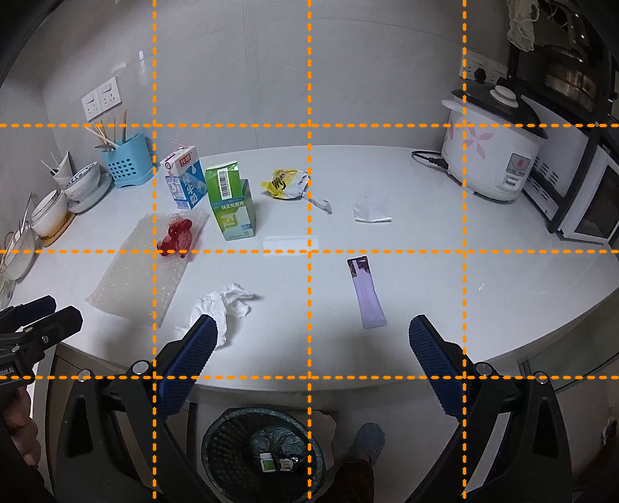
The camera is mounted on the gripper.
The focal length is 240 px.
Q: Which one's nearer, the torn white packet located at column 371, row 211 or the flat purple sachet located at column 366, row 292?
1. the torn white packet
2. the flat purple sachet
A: 2. the flat purple sachet
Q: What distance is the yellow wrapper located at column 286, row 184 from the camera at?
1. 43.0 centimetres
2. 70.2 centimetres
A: 1. 43.0 centimetres
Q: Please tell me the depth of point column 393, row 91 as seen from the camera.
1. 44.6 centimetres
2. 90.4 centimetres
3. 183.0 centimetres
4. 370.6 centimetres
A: 1. 44.6 centimetres
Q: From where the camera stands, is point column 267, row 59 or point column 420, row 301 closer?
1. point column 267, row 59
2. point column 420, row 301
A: 2. point column 420, row 301
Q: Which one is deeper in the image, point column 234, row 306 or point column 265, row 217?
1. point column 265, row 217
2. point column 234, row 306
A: 1. point column 265, row 217
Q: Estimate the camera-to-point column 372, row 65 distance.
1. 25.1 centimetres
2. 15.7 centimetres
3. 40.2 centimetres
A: 3. 40.2 centimetres
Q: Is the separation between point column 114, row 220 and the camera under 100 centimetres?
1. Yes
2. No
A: 1. Yes
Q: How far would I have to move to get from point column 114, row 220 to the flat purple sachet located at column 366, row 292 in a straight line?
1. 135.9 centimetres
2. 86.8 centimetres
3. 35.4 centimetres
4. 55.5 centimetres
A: 4. 55.5 centimetres
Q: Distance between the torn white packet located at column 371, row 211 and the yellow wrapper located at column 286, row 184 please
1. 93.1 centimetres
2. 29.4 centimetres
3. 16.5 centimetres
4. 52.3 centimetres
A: 3. 16.5 centimetres
